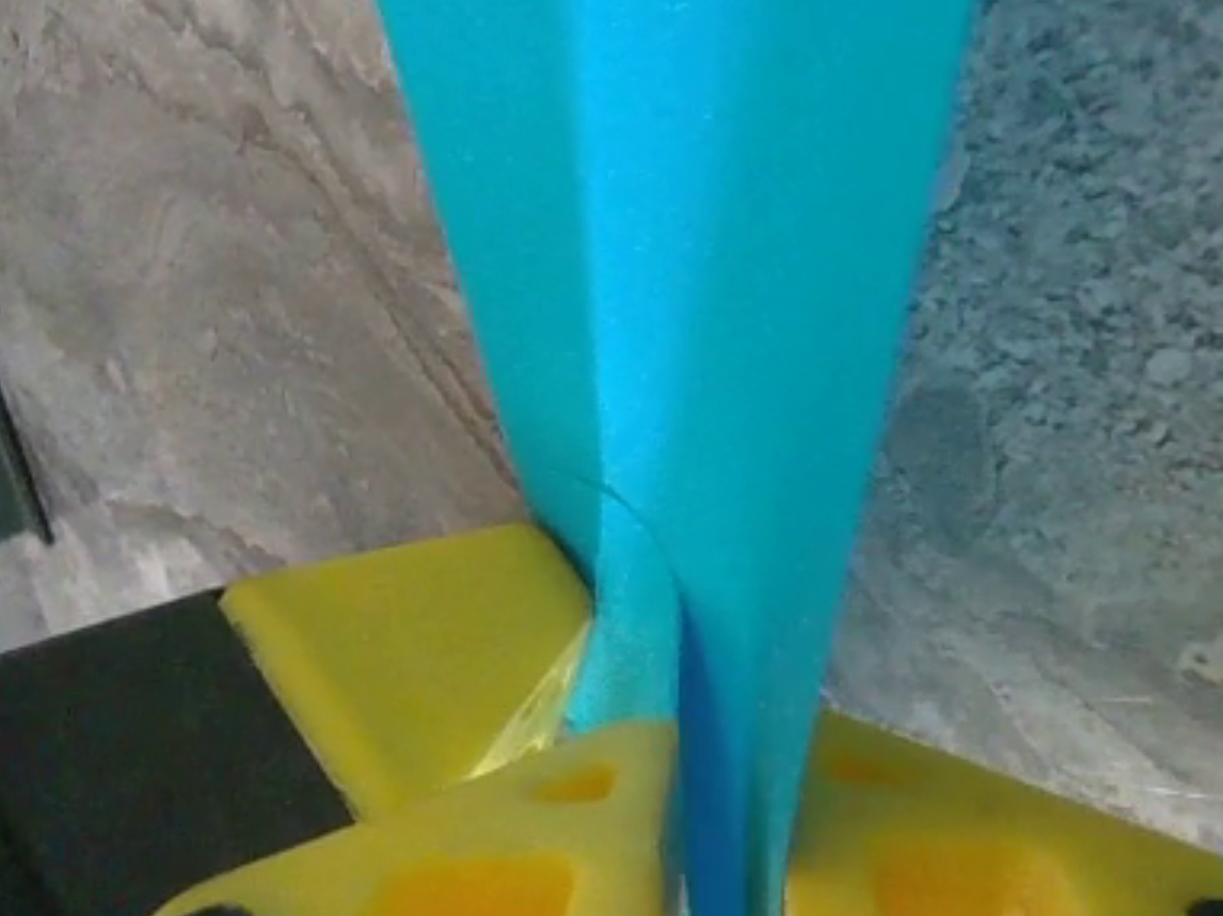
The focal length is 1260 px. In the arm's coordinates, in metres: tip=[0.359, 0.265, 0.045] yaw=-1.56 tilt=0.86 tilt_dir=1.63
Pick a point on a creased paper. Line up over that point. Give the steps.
Creased paper: at (693, 11)
Going straight down, the gripper lands at: (953, 609)
Error right in the image ~ -0.021 m
Error up in the image ~ 0.050 m
Image right, in the arm's axes = (cos(yaw), sin(yaw)) = (cos(-1.56), sin(-1.56)) = (0.011, -1.000)
Image up, in the arm's axes = (-sin(yaw), cos(yaw)) = (1.000, 0.011)
Move = error right * image right + error up * image up = -0.021 * (0.011, -1.000) + 0.050 * (1.000, 0.011) = (0.050, 0.022) m
New position = tip + move = (0.359, 0.265) + (0.050, 0.022) = (0.409, 0.287) m
Distance to move = sqrt(0.050**2 + 0.022**2) = 0.055 m
Lined up before moving (within 0.02 m)? 0.055 >= 0.02, so no
